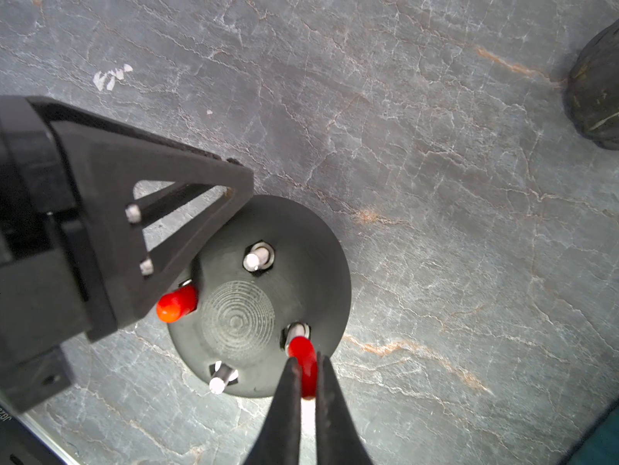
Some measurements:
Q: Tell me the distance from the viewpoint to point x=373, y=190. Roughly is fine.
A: 9 inches
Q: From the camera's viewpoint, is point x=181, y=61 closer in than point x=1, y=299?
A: No
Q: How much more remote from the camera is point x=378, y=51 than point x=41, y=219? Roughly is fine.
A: 6 inches
